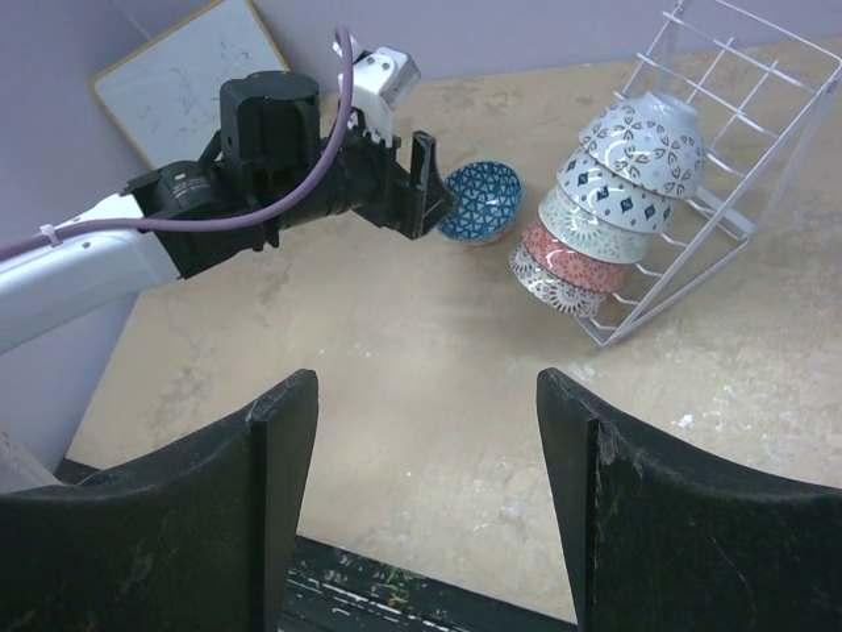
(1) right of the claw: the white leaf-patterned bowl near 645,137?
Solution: yep
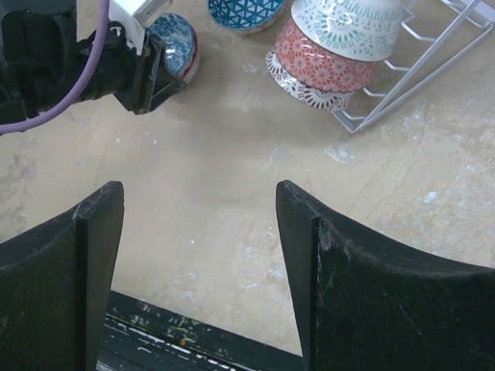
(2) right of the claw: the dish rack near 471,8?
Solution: yep
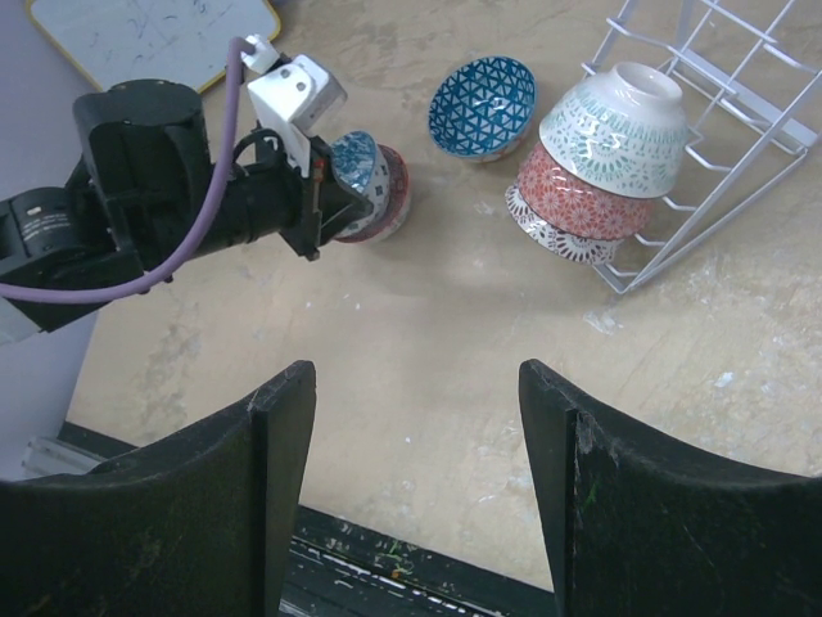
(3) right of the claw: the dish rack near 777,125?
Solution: yep
